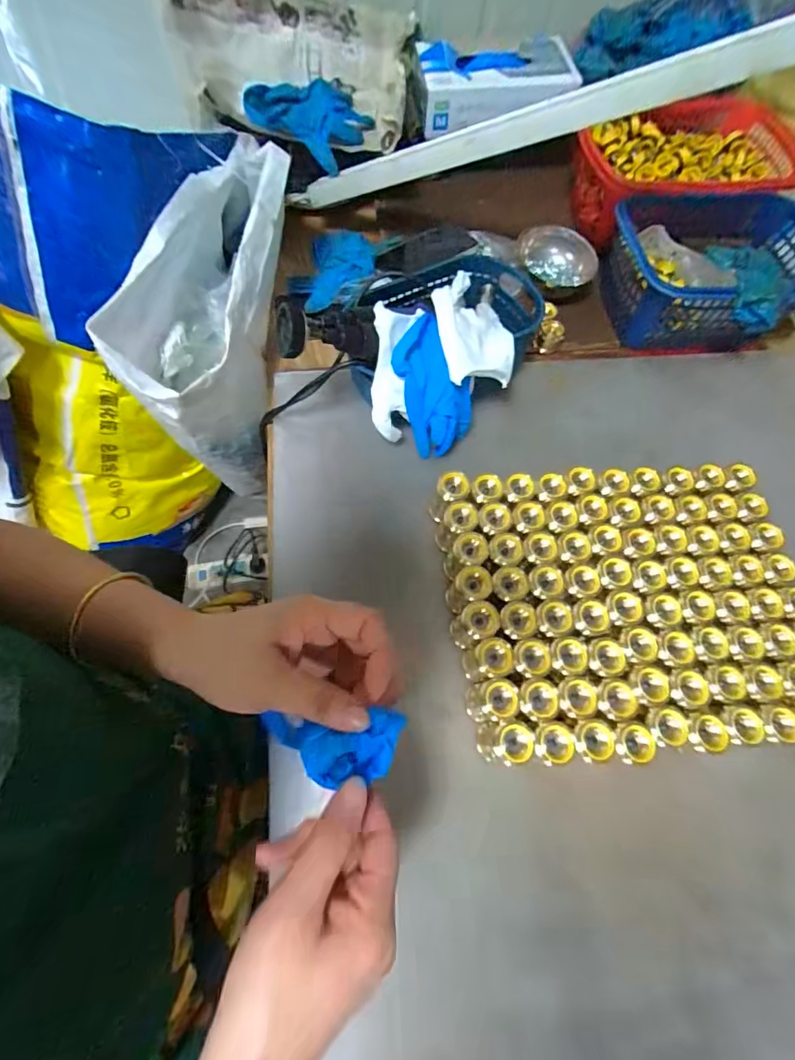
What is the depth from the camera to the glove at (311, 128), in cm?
67.4
